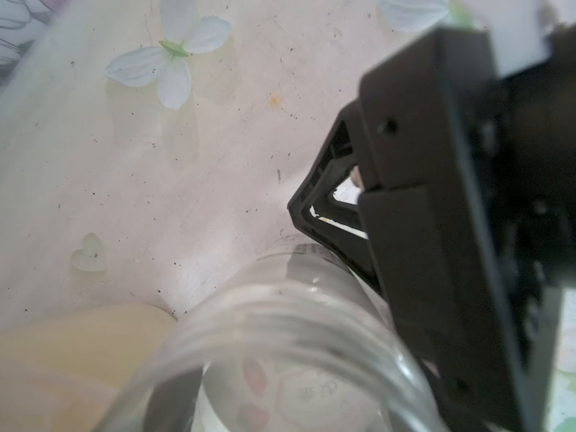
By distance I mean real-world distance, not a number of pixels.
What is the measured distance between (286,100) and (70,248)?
9.30 inches

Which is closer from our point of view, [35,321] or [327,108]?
[327,108]

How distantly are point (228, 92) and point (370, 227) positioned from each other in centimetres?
19.6

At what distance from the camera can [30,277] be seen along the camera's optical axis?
23.7cm

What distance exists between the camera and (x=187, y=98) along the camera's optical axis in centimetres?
22.1

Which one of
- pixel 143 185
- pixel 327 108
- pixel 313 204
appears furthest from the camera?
pixel 143 185

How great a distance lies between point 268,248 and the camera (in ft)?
0.677

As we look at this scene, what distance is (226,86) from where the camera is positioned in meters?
0.216

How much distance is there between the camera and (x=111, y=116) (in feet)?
0.761

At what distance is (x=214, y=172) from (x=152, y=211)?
6.6 centimetres

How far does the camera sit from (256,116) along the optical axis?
211 millimetres

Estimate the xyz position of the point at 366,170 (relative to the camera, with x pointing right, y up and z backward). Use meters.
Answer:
(0.023, 0.013, -0.070)

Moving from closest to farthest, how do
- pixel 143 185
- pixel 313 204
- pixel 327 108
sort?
1. pixel 313 204
2. pixel 327 108
3. pixel 143 185

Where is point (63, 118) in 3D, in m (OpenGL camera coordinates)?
(-0.217, 0.089, -0.239)

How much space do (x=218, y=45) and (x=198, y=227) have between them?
155 mm

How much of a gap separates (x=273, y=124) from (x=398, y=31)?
127 millimetres

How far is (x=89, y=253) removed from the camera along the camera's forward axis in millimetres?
229

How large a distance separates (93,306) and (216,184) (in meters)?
0.152

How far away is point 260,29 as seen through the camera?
0.214 m

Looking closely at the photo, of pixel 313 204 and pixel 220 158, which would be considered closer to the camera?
pixel 313 204

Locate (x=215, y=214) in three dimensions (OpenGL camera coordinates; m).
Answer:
(-0.063, 0.002, -0.213)

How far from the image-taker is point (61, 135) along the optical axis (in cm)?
23.9

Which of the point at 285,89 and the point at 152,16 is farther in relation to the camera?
the point at 152,16
